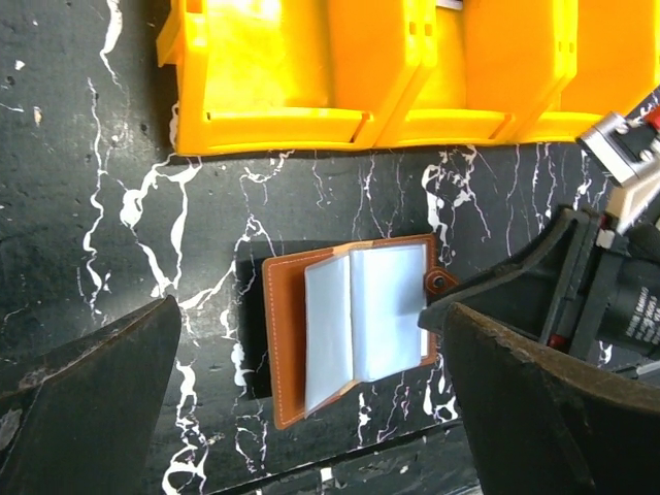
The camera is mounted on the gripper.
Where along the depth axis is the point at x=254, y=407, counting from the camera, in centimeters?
29.2
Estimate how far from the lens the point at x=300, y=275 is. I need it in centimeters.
26.9
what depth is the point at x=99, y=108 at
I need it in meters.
0.231
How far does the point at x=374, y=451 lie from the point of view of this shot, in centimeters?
34.9
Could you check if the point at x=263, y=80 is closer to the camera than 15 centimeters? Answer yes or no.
no
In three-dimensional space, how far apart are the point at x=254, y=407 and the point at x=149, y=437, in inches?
7.1
